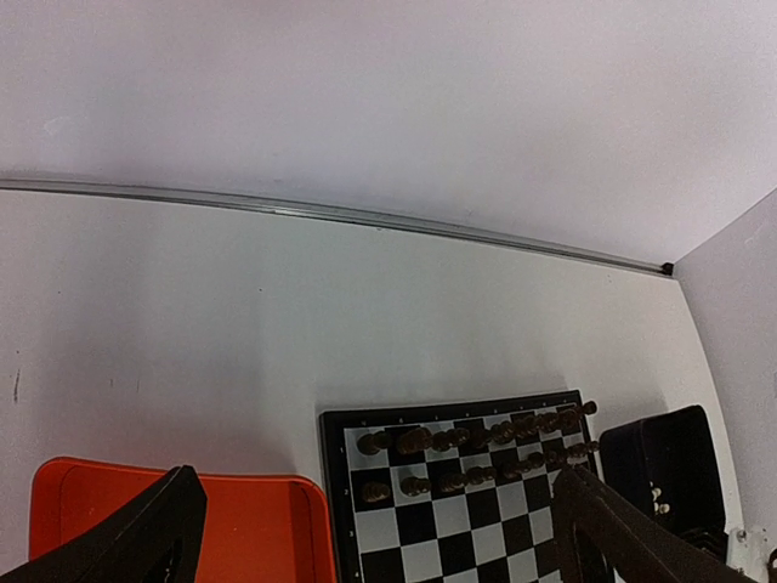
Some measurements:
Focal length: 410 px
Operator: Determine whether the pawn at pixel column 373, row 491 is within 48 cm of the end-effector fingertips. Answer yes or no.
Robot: yes
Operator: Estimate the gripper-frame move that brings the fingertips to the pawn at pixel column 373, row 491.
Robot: left by 0.003 m, down by 0.156 m, forward by 0.116 m
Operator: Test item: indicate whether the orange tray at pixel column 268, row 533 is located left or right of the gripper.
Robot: left
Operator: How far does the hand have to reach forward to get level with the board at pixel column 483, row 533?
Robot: roughly 0.114 m
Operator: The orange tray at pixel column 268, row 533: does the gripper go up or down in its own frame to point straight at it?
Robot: down
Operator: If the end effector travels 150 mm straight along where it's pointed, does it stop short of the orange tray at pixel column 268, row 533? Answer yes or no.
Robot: no
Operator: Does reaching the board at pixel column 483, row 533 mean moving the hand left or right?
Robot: right
